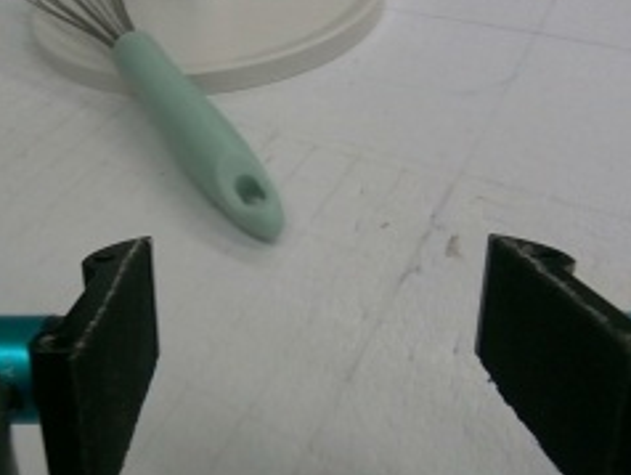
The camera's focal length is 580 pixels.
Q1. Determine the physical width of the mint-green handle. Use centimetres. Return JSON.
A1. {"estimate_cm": 2.4}

